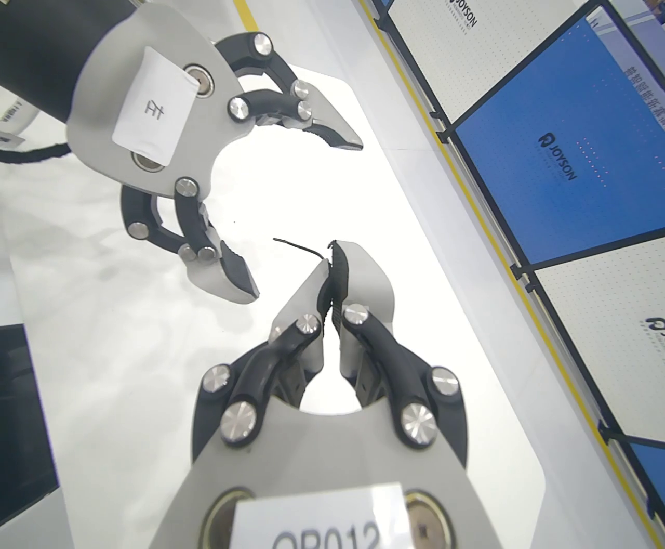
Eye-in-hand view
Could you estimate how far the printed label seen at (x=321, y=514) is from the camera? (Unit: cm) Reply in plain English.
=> The distance between the lens and the printed label seen at (x=321, y=514) is 4.4 cm.
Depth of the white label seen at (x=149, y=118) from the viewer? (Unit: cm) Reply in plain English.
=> From the lens, the white label seen at (x=149, y=118) is about 9.4 cm away.
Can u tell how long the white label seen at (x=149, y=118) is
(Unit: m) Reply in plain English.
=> The physical length of the white label seen at (x=149, y=118) comes to roughly 0.039 m.
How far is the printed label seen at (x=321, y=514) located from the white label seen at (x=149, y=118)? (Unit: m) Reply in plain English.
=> In the real scene, the printed label seen at (x=321, y=514) and the white label seen at (x=149, y=118) are separated by 0.139 m, point to point.
